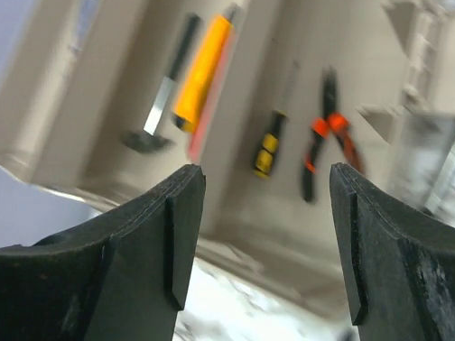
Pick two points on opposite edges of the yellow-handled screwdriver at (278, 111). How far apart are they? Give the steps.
Physical size ≈ 16.0 cm
Edge pixels: (259, 176), (295, 60)
Apparent size = √((295 - 259)² + (176 - 60)²) = 121 px
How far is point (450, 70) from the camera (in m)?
0.273
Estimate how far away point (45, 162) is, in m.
0.306
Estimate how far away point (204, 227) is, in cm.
30.3
